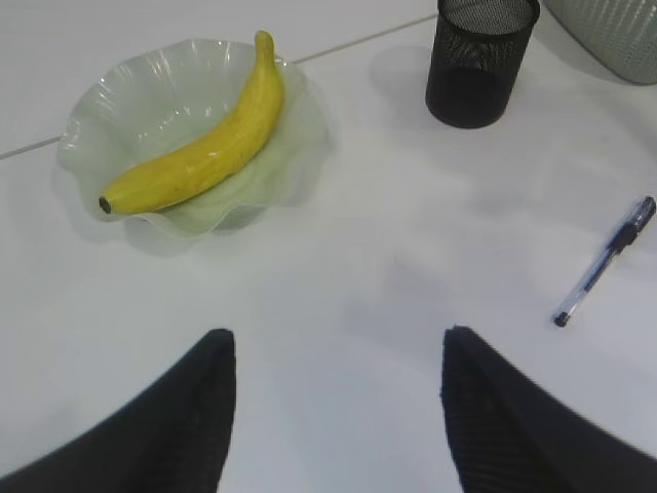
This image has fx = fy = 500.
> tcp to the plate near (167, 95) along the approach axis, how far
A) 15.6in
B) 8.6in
A) 15.6in
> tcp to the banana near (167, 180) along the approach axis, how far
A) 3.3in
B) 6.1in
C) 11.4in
C) 11.4in
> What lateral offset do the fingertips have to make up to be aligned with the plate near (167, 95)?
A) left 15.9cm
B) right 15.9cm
A) left 15.9cm
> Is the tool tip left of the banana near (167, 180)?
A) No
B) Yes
A) No
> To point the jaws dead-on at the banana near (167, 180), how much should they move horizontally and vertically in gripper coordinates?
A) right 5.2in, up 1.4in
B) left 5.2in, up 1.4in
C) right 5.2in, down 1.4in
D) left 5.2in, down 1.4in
D) left 5.2in, down 1.4in
